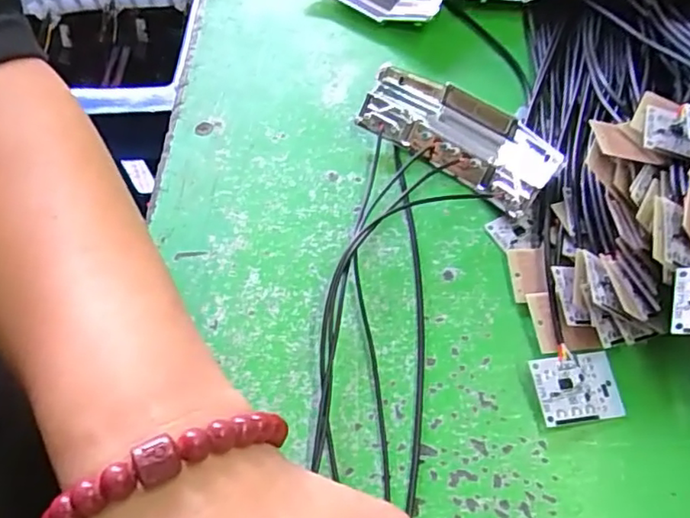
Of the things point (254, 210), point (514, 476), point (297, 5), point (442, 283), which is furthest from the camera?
point (297, 5)

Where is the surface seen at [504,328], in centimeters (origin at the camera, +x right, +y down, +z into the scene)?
(6.6, 2.9, 24.3)

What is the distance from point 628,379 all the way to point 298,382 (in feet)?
0.42

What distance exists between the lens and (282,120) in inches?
12.41

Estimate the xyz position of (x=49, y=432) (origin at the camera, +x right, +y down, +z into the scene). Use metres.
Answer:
(-0.074, 0.044, 0.149)

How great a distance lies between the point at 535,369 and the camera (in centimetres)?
22.5

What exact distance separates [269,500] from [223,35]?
29.2cm

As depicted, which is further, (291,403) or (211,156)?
(211,156)

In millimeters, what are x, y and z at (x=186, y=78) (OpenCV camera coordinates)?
(-90, -103, 337)

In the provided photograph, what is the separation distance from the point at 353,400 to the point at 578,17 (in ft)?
0.79

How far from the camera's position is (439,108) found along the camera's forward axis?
294mm

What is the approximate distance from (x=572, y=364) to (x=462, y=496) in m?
0.07

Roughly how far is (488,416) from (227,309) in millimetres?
117

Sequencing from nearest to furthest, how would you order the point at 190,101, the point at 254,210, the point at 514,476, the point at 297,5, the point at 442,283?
the point at 514,476 → the point at 442,283 → the point at 254,210 → the point at 190,101 → the point at 297,5

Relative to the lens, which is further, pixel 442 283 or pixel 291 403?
pixel 442 283

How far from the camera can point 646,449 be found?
8.52 inches

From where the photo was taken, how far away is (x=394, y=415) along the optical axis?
22.8cm

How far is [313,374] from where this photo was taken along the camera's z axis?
240mm

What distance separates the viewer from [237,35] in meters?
0.36

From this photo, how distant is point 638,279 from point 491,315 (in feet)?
0.19

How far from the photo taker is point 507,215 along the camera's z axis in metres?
0.27

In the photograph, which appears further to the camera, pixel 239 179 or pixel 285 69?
pixel 285 69

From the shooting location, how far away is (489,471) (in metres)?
0.21
